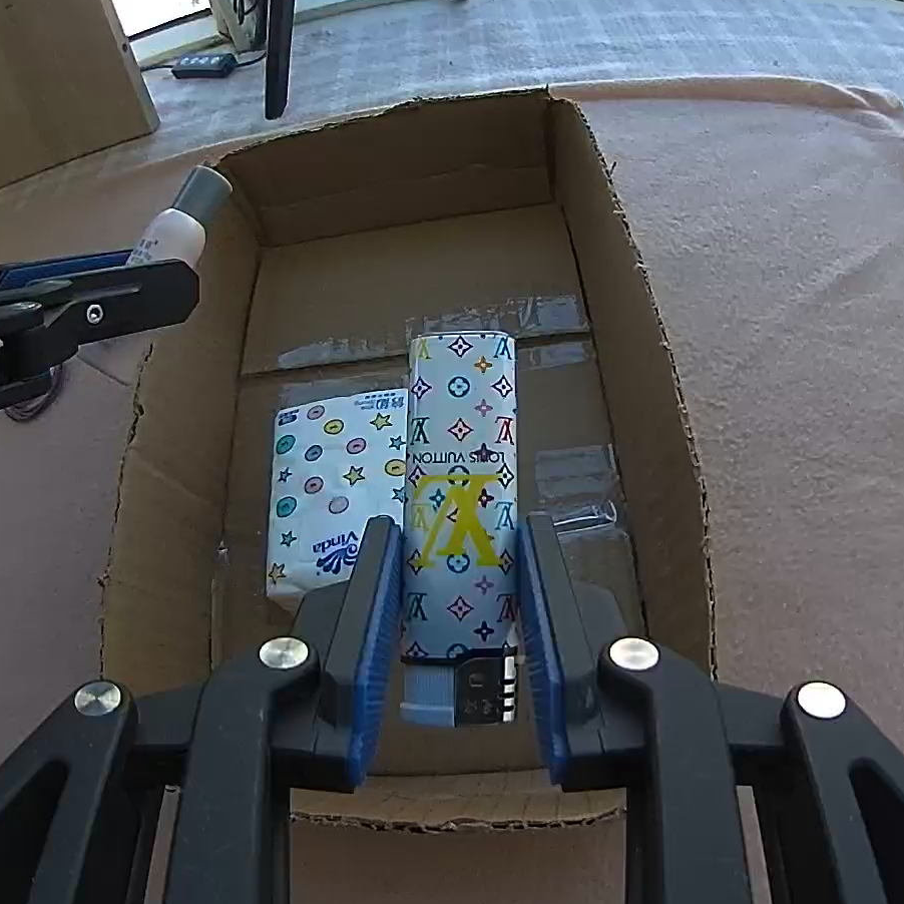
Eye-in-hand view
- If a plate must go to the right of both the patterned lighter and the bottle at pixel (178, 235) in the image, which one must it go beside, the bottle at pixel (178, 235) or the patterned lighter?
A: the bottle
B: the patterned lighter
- B: the patterned lighter
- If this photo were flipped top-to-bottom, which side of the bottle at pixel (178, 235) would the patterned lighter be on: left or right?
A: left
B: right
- B: right
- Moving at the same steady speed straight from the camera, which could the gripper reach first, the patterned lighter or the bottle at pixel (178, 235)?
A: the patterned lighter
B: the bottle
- A: the patterned lighter
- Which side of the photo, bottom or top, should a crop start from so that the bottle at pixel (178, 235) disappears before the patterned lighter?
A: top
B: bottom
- A: top
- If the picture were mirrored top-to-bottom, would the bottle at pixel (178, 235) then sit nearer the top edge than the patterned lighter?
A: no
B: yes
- A: no
